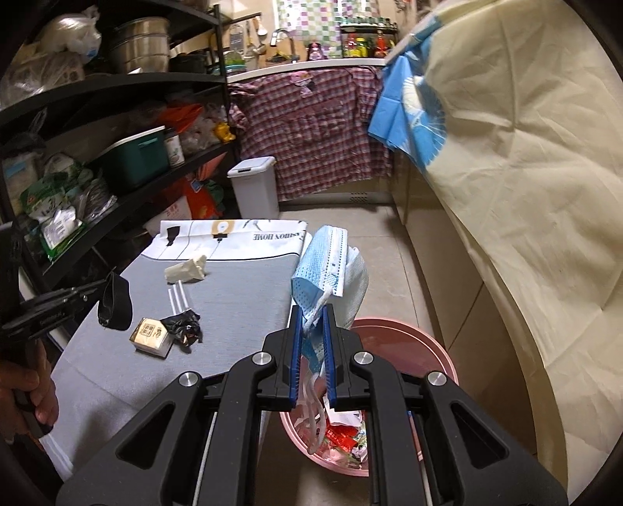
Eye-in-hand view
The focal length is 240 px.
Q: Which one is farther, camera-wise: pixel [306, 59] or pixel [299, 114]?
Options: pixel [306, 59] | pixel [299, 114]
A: pixel [306, 59]
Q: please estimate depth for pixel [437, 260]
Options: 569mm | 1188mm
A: 569mm
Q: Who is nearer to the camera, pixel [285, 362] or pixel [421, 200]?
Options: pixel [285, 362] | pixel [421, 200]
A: pixel [285, 362]
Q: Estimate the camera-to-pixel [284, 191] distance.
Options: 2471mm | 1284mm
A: 1284mm
